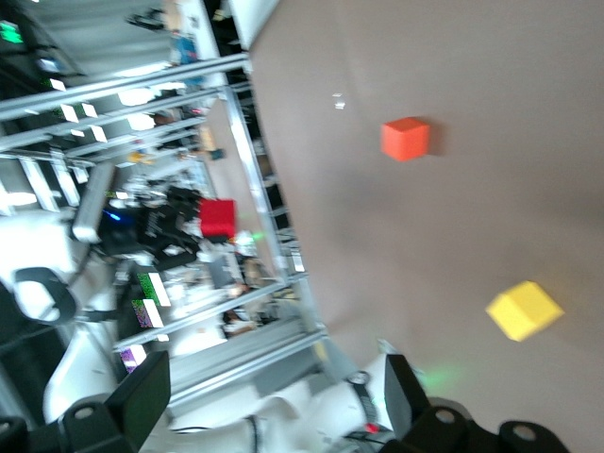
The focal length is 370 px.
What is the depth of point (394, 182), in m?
0.694
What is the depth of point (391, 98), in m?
0.616
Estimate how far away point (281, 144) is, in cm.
127.6
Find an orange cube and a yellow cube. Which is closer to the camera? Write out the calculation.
Orange cube: at (403, 136), depth ~ 54.0 cm
Yellow cube: at (523, 310), depth ~ 44.7 cm
Depths: 44.7 < 54.0
Closer to the camera: yellow cube
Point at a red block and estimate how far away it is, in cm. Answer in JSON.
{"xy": [214, 217], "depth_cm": 45.0}
